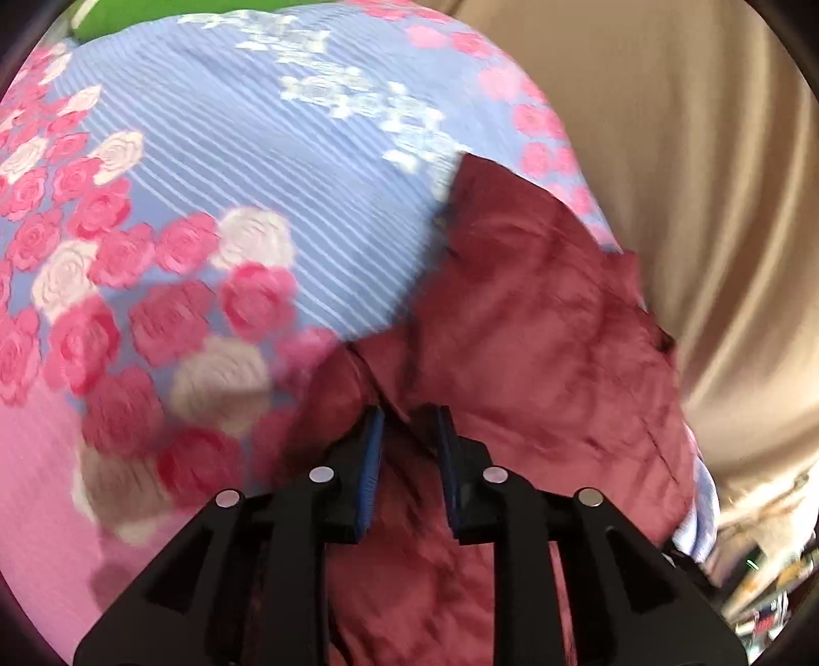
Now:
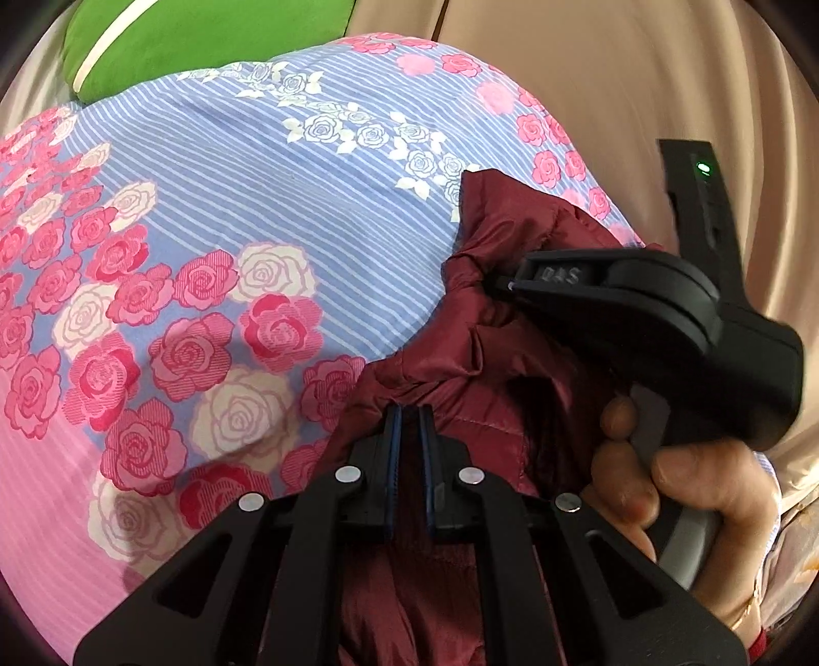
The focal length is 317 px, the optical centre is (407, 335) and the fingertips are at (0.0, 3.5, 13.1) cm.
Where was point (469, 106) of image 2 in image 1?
[470, 87]
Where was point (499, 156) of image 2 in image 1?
[491, 140]
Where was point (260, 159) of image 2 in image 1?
[252, 114]
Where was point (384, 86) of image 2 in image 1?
[389, 55]
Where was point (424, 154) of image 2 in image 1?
[416, 129]
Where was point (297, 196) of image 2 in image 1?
[285, 158]
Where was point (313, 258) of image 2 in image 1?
[294, 227]
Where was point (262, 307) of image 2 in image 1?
[241, 276]
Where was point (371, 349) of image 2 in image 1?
[345, 326]
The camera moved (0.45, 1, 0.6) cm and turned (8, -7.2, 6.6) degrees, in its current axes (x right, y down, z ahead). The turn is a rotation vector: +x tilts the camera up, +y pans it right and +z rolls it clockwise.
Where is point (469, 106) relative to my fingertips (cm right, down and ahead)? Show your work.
Match in image 1: (470, 87)
Lens distortion: too large to triangulate
Estimated depth ≈ 20.3 cm
Right of the camera ≈ 5.0 cm
Down from the camera ≈ -18.4 cm
Offset = (right, down, depth) - fingertips = (5.0, -18.4, 20.3) - (0.0, 3.5, 13.1) = (5.0, -21.9, 7.2) cm
Would the fingertips close on that exact spot? no
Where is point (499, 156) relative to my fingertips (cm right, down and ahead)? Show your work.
Match in image 1: (491, 140)
Lens distortion: too large to triangulate
Estimated depth ≈ 21.6 cm
Right of the camera ≈ 7.4 cm
Down from the camera ≈ -14.2 cm
Offset = (right, down, depth) - fingertips = (7.4, -14.2, 21.6) - (0.0, 3.5, 13.1) = (7.4, -17.7, 8.5) cm
Would the fingertips close on that exact spot? no
